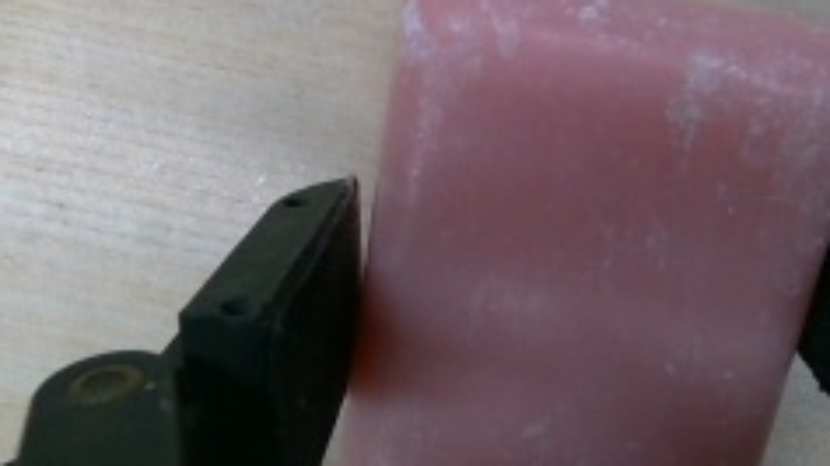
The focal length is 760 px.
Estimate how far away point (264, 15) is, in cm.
11.0
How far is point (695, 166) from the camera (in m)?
0.072
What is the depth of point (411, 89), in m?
0.073
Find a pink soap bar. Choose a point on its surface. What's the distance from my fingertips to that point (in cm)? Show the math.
Where the fingertips would meet: pixel (570, 229), depth ≈ 11.2 cm
Pink soap bar: pixel (628, 124), depth ≈ 7.2 cm
Forward = object depth - fingertip depth = 7.2 - 11.2 = -4.0 cm
Right of the fingertips ≈ 0.2 cm
Down from the fingertips ≈ -1.2 cm
Distance = sqrt(forward^2 + right^2 + down^2) = sqrt((-4.0)^2 + 0.2^2 + (-1.2)^2) = 4.2 cm
